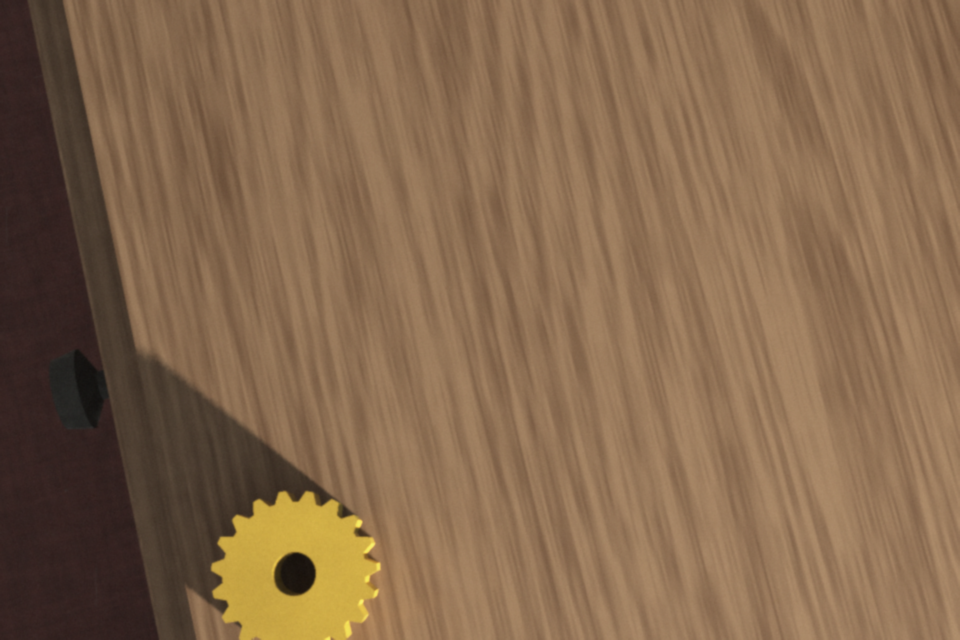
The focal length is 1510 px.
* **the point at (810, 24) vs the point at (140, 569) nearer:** the point at (810, 24)
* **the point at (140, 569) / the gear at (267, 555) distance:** 0.316 metres
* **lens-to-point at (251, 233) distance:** 0.451 metres
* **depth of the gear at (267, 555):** 0.417 metres
